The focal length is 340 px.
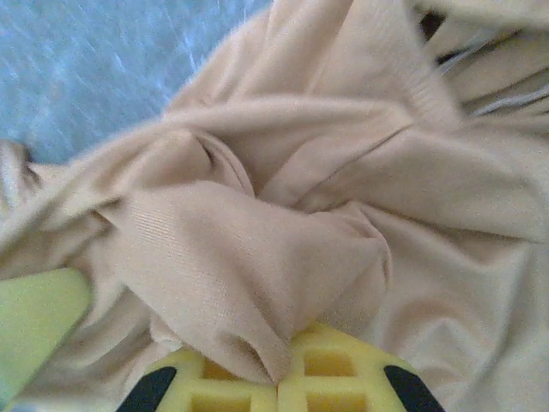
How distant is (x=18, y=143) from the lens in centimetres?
27.8

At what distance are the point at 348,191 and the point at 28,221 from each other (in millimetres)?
108

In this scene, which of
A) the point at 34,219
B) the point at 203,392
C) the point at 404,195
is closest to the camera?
the point at 203,392

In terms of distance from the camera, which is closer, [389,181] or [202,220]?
[202,220]

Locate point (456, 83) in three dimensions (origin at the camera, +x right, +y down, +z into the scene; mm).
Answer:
(68, -45, 126)

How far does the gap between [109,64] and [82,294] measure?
17.1 cm

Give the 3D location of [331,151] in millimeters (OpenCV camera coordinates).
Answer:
(19, -19, 121)

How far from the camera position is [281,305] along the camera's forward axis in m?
0.069

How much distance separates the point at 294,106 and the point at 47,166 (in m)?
0.234

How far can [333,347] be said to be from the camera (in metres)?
0.071

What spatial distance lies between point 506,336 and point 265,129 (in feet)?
0.398

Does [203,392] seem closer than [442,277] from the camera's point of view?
Yes

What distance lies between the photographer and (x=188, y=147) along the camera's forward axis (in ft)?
0.358

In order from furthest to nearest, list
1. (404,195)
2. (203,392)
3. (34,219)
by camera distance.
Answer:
(404,195)
(34,219)
(203,392)

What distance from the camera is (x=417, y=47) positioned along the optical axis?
4.58 inches

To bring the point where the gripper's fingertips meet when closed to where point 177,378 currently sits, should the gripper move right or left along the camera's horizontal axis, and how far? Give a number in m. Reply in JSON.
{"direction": "left", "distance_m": 0.018}

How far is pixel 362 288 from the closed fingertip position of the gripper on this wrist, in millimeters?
30

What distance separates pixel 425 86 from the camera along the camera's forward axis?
12.0cm

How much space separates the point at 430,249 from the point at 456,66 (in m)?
0.070

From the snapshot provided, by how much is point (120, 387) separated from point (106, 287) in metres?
0.042

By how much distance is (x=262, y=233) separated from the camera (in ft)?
0.247

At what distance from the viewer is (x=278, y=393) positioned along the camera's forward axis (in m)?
0.056

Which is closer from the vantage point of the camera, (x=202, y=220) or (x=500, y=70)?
(x=202, y=220)

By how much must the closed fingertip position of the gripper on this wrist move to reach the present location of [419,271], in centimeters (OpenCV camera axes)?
(5.5, -0.9, 3.7)

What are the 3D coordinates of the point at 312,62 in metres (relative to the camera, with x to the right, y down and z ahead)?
(0.014, -0.057, 0.135)

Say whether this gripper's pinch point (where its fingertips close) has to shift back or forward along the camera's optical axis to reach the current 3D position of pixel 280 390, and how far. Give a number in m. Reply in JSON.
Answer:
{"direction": "back", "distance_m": 0.036}

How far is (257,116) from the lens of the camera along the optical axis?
121 millimetres
